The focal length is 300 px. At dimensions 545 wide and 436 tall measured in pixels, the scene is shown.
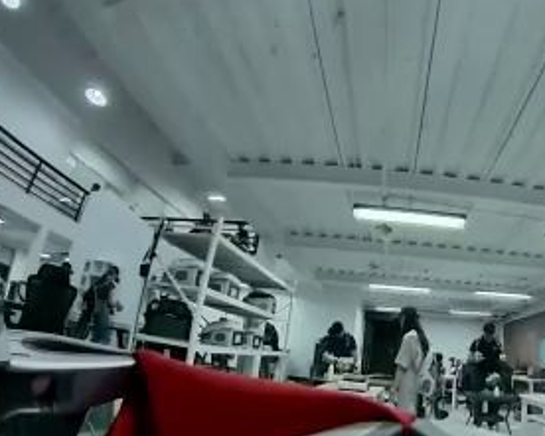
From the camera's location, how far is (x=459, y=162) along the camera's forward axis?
241.3 cm

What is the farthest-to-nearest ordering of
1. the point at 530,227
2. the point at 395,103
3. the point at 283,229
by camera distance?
the point at 283,229
the point at 530,227
the point at 395,103

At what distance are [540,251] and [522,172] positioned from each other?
2.204m

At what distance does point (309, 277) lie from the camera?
5.564m

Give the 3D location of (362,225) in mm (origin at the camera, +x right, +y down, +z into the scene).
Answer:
(1262, 97, 4207)

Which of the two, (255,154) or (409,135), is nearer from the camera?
(409,135)

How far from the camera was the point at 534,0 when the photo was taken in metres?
0.949

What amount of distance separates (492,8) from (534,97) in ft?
2.511

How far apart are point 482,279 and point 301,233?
3365 millimetres

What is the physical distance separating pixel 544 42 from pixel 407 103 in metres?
1.053

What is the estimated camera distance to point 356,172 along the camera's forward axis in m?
2.970

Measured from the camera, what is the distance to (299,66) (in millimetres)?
2141

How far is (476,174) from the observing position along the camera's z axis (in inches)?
96.09

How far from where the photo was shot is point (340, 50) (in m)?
1.908

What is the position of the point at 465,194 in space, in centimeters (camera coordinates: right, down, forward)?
(180.7, -29.1, 248.6)

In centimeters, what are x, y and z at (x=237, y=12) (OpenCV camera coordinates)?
(-30.8, -130.4, 189.8)

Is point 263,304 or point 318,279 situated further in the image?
point 318,279

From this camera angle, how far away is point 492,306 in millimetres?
4367

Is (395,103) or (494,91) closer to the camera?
(494,91)

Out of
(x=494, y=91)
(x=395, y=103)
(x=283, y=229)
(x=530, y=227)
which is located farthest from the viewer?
(x=283, y=229)

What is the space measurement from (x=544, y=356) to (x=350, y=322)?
3.887 metres

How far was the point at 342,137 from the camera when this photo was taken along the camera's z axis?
2.673 m

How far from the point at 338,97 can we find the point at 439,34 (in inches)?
35.51
